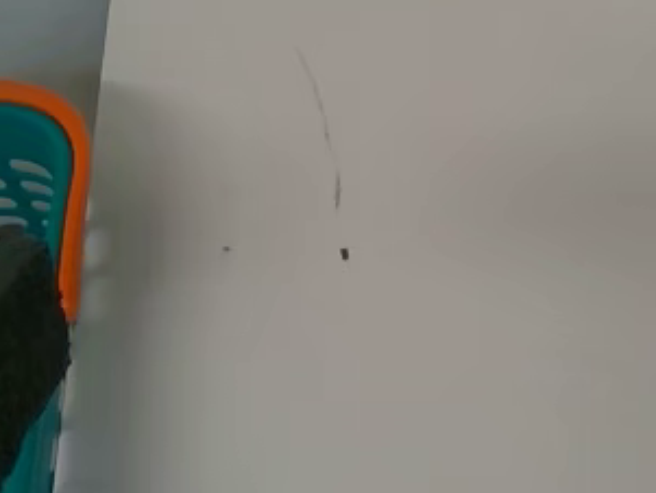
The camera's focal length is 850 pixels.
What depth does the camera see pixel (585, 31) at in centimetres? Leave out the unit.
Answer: 48
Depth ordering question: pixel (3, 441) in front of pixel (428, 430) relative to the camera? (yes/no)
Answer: Yes
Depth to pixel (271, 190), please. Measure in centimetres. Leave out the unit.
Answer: 44
